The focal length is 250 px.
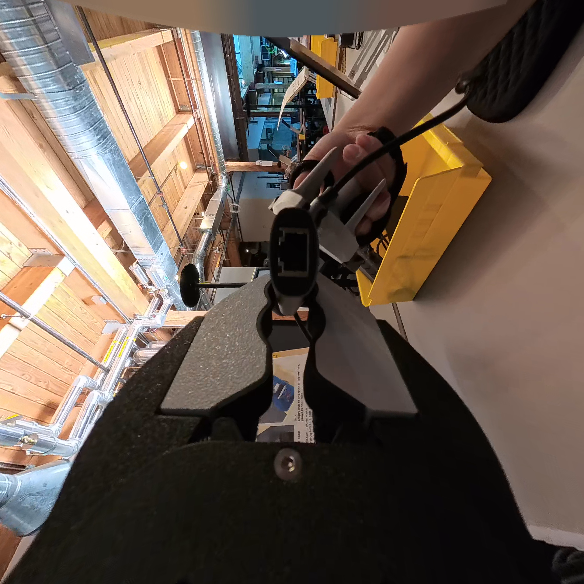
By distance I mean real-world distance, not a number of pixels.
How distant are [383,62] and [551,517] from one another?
472mm

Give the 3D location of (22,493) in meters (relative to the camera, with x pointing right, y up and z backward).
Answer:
(-1.872, -1.399, -1.701)

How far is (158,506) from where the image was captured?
0.043 meters

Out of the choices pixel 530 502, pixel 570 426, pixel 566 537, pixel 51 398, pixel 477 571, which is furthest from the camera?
pixel 51 398

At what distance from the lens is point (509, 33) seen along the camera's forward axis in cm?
27.3

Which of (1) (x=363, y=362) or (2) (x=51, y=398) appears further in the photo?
(2) (x=51, y=398)

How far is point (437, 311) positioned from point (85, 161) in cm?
283.2

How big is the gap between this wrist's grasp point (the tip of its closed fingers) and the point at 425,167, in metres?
0.474

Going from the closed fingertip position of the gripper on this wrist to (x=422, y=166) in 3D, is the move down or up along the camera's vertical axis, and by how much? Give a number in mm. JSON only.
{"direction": "up", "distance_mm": 237}

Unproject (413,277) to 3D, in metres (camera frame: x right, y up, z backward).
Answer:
(0.225, 0.027, -0.455)

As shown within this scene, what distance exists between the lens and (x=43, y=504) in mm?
1818

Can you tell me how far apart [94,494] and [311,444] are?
43mm

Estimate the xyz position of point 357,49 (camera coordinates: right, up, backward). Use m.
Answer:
(0.287, 1.062, -1.071)

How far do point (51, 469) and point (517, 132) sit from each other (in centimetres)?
313.2

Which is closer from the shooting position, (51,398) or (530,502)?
(530,502)

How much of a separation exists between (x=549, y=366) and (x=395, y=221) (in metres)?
0.314

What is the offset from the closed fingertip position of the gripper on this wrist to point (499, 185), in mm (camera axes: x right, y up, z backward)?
(258, 123, -159)

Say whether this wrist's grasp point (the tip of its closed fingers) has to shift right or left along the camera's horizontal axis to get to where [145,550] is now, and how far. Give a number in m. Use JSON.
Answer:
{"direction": "left", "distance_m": 0.022}

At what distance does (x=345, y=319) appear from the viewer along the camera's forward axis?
3.71 inches

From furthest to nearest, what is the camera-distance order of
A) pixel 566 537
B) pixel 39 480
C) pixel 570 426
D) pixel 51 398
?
pixel 51 398
pixel 39 480
pixel 570 426
pixel 566 537

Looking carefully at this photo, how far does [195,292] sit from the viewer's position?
7.575ft

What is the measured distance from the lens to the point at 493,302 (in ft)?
1.018

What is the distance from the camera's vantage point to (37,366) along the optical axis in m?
2.384

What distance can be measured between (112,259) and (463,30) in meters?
3.174

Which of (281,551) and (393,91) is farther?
(393,91)

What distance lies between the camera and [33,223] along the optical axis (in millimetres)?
2117

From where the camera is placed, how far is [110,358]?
2.802m
